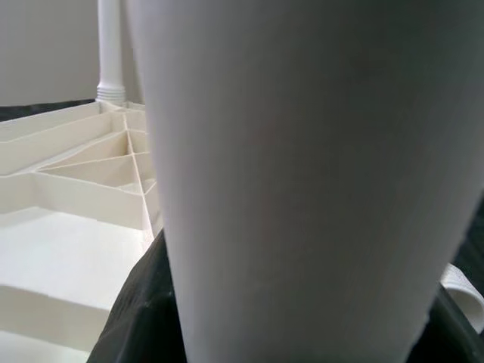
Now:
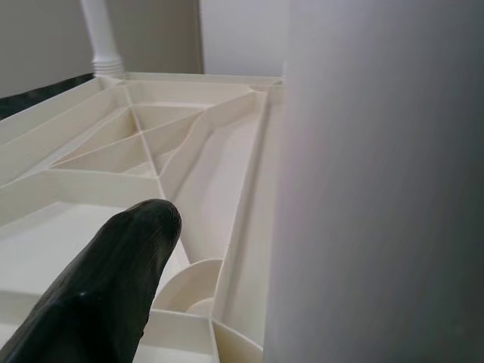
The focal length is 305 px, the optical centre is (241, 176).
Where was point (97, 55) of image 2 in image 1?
[102, 82]
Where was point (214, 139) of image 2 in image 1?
hidden
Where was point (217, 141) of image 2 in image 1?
hidden
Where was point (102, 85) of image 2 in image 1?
[101, 109]
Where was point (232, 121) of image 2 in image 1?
hidden
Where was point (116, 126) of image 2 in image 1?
[109, 146]
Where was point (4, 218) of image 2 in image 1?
out of view
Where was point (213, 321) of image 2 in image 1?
hidden
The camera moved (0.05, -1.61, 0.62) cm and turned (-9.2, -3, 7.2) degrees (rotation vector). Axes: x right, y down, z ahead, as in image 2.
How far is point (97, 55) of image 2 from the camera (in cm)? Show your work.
In image 1: (102, 82)
Lens distortion: small
Corrected for the turn = (102, 82) rotated by (9.2, 3, -7.2) degrees = (99, 47)
Disparity in y = 47 − 55 = -8 px, too small to triangulate
Estimated depth ≈ 50.0 cm
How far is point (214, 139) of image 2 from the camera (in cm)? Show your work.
In image 1: hidden, so can't triangulate
Estimated depth ≈ 34.3 cm
